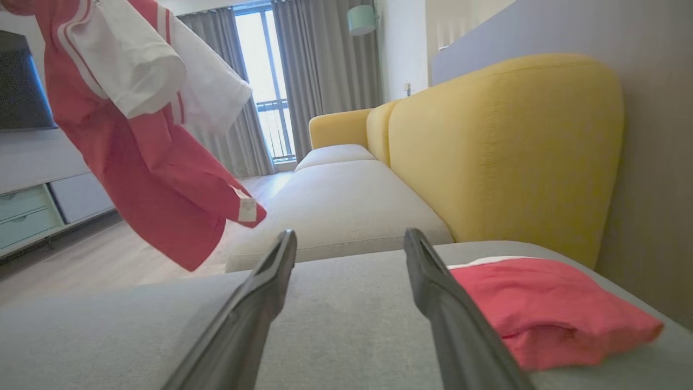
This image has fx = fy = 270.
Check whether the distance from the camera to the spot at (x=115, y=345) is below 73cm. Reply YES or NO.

YES

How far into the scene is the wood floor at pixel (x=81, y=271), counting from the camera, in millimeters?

~1465mm

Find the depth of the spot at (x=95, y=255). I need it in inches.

~65.1in

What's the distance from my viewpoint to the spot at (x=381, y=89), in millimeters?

~3461mm

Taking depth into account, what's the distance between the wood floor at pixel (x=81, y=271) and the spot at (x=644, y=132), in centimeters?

~235.1cm

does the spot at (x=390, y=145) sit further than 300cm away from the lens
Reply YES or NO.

NO

